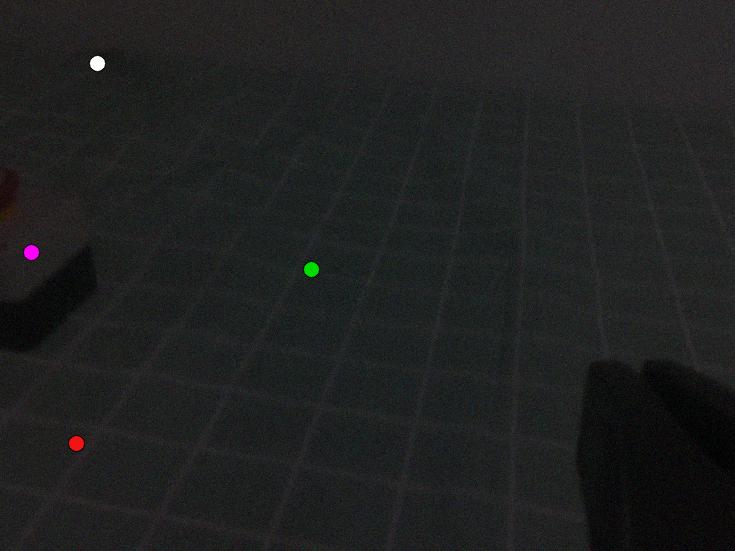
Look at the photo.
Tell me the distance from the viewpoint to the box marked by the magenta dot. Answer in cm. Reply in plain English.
From the viewpoint of this photo, the box marked by the magenta dot is 37.8 centimetres away.
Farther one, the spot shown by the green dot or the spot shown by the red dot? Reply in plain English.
Between the spot shown by the green dot and the spot shown by the red dot, the object deeper in the scene is the spot shown by the green dot.
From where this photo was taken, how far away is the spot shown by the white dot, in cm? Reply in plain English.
The depth of the spot shown by the white dot is 80.3 centimetres.
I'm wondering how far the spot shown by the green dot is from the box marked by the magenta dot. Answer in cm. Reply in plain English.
The 3D distance between the box marked by the magenta dot and the spot shown by the green dot comes to 16.7 centimetres.
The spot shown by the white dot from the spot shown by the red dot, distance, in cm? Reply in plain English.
The actual distance between the spot shown by the white dot and the spot shown by the red dot is close to 58.3 centimetres.
